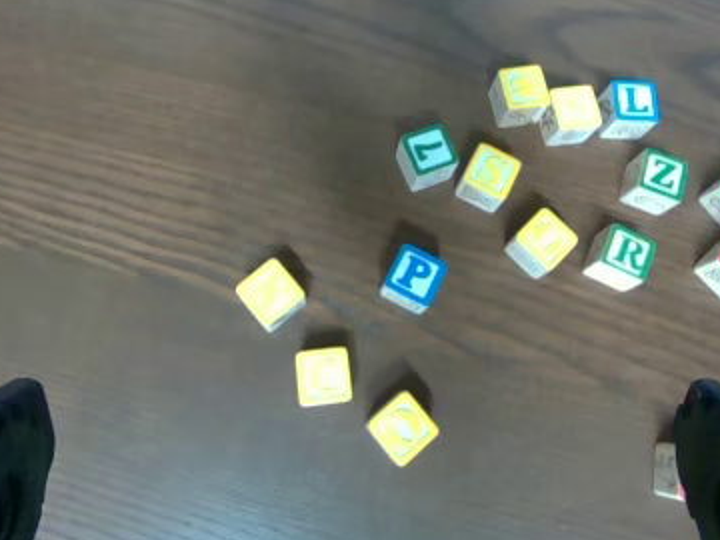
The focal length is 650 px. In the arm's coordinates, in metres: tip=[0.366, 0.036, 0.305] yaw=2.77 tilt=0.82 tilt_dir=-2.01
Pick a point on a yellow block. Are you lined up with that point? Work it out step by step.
Yellow block: pixel (325, 387)
Going straight down, the gripper lands at: (316, 431)
Gap right in the image ≈ 0.004 m
Gap up in the image ≈ 0.023 m
Image right, in the arm's axes = (cos(yaw), sin(yaw)) = (cos(2.77), sin(2.77)) = (-0.932, 0.363)
Image up, in the arm's axes = (-sin(yaw), cos(yaw)) = (-0.363, -0.932)
Move = gap right · image right + gap up · image up = 0.004 · (-0.932, 0.363) + 0.023 · (-0.363, -0.932) = (-0.012, -0.020) m
Target = tip + move = (0.366, 0.036) + (-0.012, -0.020) = (0.354, 0.016) m
Length of the move = √((-0.012)² + (-0.020)²) = 0.023 m
Lined up (within 0.02 m)? 0.023 ≥ 0.02, so no
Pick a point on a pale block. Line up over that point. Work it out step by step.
Pale block: pixel (517, 95)
Going straight down, the gripper lands at: (316, 431)
Gap right in the image ≈ 0.127 m
Gap up in the image ≈ 0.212 m
Image right, in the arm's axes = (cos(yaw), sin(yaw)) = (cos(2.77), sin(2.77)) = (-0.932, 0.363)
Image up, in the arm's axes = (-sin(yaw), cos(yaw)) = (-0.363, -0.932)
Move = gap right · image right + gap up · image up = 0.127 · (-0.932, 0.363) + 0.212 · (-0.363, -0.932) = (-0.195, -0.151) m
Target = tip + move = (0.366, 0.036) + (-0.195, -0.151) = (0.171, -0.115) m
Length of the move = √((-0.195)² + (-0.151)²) = 0.247 m
Lined up already (within 0.02 m)? 0.247 ≥ 0.02, so no
